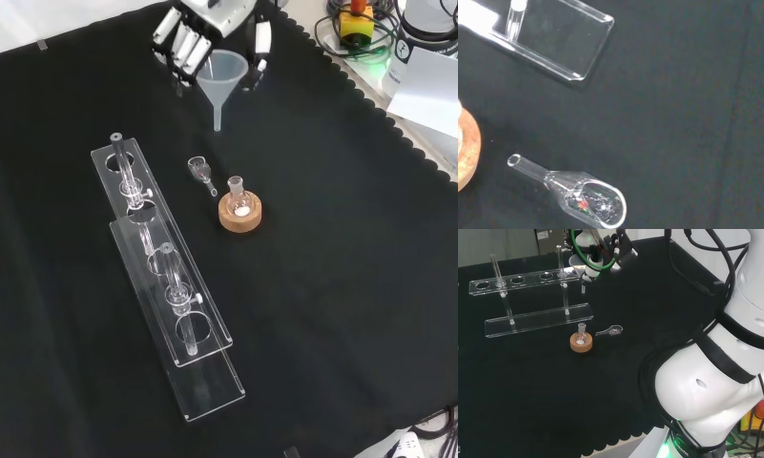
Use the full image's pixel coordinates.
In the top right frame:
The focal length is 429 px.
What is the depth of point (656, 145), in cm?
41.7
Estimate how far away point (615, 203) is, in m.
0.352
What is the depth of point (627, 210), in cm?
37.6
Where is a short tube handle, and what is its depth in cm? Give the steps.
Pixel: (529, 167)
Opposite edges: (509, 158), (545, 176)
Size in pixels = sqrt((545 - 509)^2 + (176 - 158)^2) = 40 px
Real size ≈ 3.5 cm
Depth = focal length * real size / size in pixels = 429 * 3.5 / 40 = 37.5 cm
